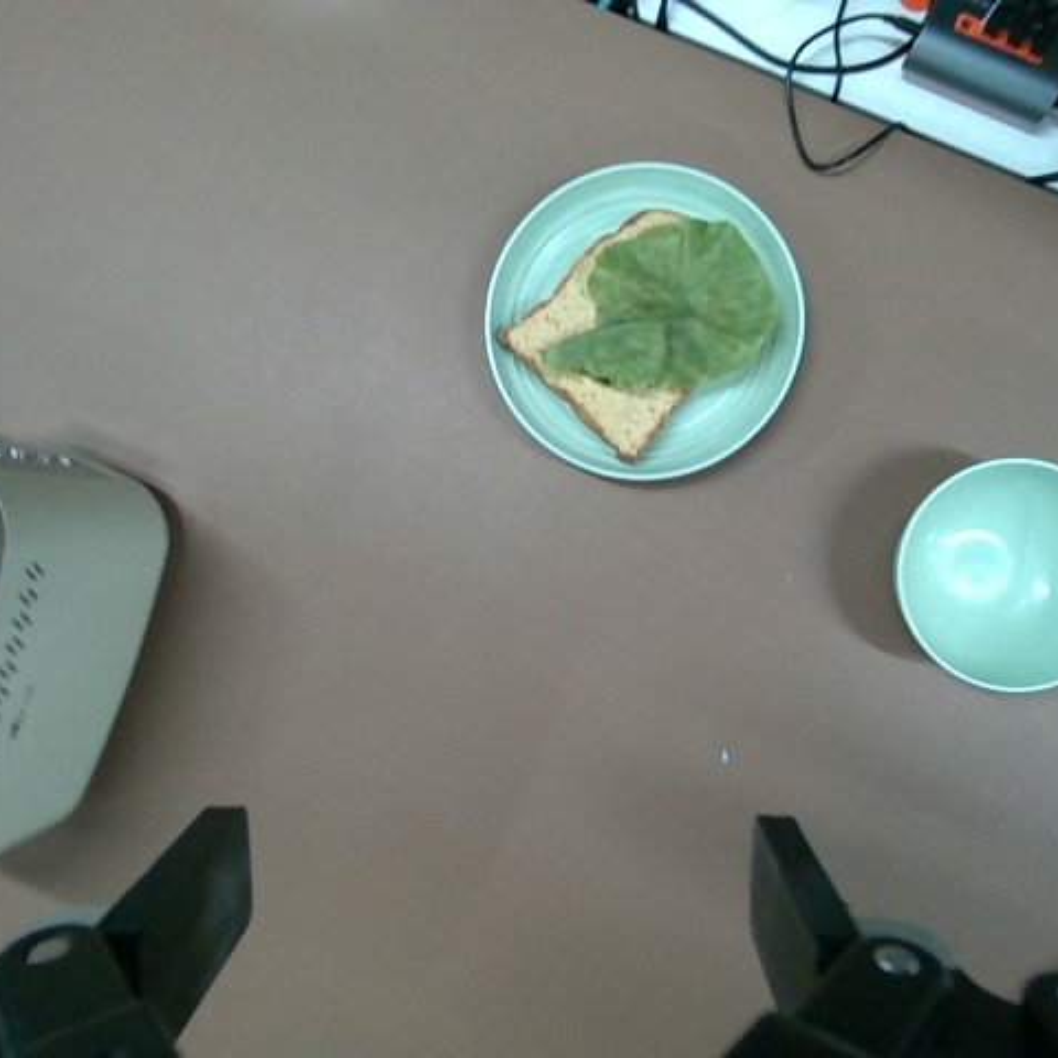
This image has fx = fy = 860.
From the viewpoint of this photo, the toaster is 41.3 centimetres away.
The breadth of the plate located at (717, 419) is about 20.1 centimetres.
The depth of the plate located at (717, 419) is 54.7 centimetres.
